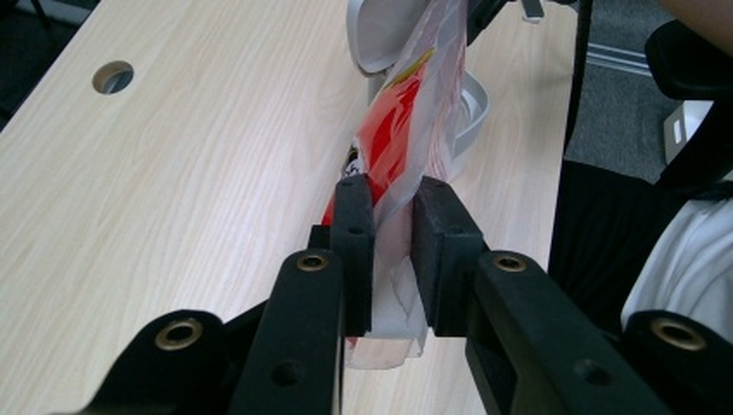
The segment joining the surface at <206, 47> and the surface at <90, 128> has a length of 6.3in.
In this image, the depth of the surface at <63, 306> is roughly 13.5in.
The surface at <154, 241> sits 14.3in from the camera.
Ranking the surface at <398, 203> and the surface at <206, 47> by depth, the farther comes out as the surface at <206, 47>.
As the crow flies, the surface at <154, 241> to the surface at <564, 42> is 19.7in.
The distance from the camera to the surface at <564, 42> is 17.2in.
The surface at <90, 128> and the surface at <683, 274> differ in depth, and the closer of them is the surface at <683, 274>.
